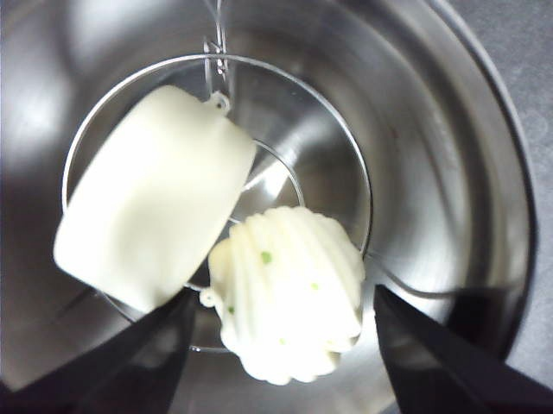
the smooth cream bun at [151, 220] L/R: left
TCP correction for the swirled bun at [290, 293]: right by 1 millimetre, then up by 7 millimetres
